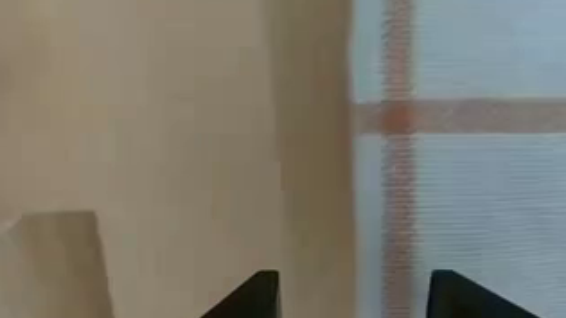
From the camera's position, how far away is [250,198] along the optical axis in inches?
5.41

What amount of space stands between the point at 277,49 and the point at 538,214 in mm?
68

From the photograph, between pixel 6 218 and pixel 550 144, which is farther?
pixel 6 218

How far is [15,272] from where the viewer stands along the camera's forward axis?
15.3 centimetres

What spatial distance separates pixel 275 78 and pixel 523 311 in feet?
0.24

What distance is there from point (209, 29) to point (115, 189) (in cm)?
4.5

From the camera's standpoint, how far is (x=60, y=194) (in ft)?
0.48

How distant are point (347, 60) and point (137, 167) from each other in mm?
56

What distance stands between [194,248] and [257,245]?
1.6 centimetres

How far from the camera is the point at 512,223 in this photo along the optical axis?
0.414 feet

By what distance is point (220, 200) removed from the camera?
139mm

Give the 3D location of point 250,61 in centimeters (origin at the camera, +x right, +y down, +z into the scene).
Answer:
(-0.7, -2.1, 13.2)

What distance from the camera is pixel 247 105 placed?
133 mm

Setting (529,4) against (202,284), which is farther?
(202,284)

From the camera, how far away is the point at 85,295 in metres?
0.15

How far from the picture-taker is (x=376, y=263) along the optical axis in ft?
0.44

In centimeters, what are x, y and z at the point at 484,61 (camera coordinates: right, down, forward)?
(4.2, -2.0, 12.2)

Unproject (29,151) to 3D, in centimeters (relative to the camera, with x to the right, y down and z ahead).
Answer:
(-6.2, -0.2, 14.6)

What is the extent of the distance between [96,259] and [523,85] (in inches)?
4.32

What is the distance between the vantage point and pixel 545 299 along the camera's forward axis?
12.8cm
